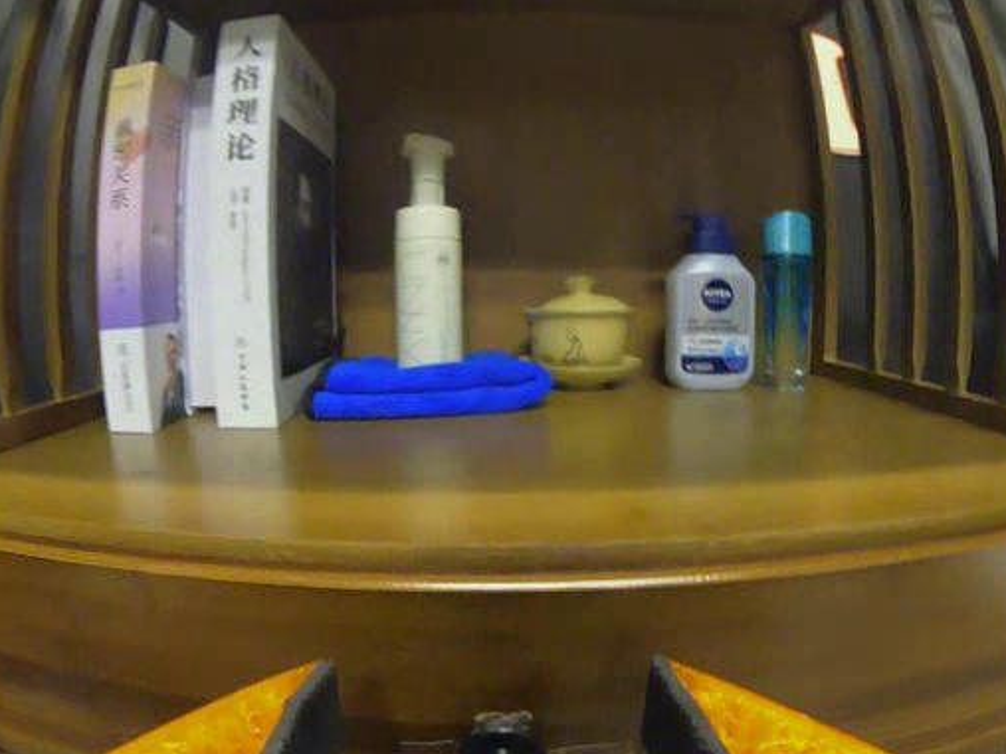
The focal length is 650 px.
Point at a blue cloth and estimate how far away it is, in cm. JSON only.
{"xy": [500, 384], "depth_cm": 36.1}
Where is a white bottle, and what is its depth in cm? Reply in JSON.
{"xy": [430, 220], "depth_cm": 39.6}
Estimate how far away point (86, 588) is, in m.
0.17
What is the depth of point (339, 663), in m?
0.17
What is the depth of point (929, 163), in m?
0.33
